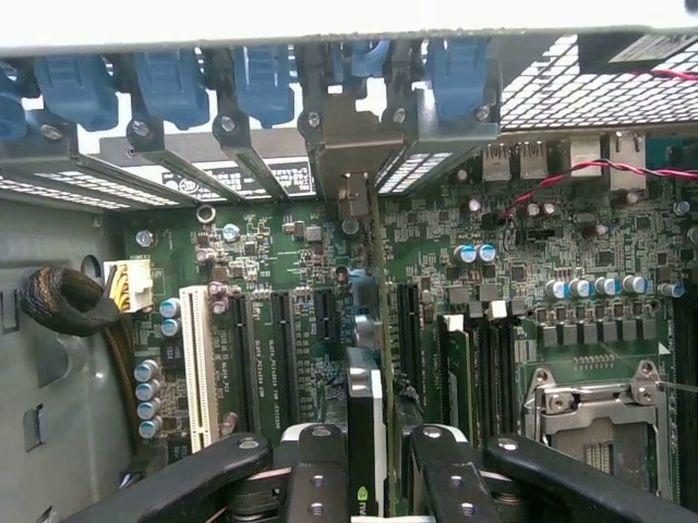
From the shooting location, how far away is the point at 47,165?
0.104 metres

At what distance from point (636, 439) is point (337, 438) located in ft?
0.643

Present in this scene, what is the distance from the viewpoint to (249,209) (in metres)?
0.210

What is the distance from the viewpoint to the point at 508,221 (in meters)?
0.200

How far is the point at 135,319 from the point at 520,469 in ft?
0.605

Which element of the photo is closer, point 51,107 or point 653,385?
point 51,107

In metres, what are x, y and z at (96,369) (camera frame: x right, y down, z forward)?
(-0.113, 0.046, 0.191)

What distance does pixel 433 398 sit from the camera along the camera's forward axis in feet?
0.706

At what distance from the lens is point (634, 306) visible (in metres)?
0.219

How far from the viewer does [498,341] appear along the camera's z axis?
0.213 meters

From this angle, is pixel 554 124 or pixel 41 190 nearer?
pixel 41 190

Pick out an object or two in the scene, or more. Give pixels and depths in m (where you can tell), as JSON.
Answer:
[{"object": "gpu", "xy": [366, 420]}, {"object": "green motherboard", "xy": [524, 274], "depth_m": 0.216}, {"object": "CPU socket", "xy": [594, 420], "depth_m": 0.218}]

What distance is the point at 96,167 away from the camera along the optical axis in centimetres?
11.6

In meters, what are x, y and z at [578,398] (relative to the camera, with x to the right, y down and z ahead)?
(0.117, 0.067, 0.216)

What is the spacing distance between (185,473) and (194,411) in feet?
0.400

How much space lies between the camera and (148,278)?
204 mm

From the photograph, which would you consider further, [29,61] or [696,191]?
[696,191]

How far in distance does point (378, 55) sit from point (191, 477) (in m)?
0.096
